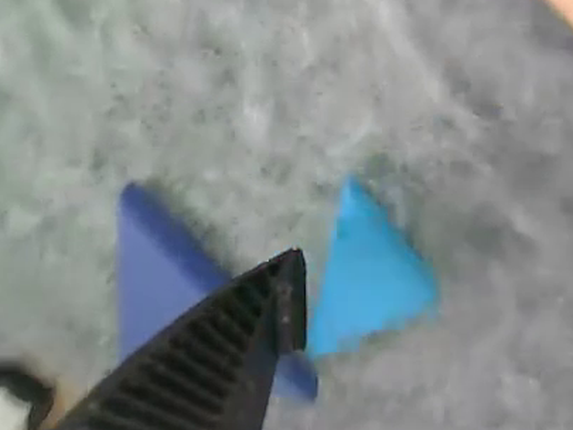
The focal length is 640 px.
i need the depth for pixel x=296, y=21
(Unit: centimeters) 11.3
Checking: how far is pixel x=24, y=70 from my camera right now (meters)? 0.128
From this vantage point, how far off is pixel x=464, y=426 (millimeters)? 165
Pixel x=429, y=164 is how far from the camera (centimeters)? 12.5
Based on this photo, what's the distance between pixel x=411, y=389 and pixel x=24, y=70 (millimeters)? 113
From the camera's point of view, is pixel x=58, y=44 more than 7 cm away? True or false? true
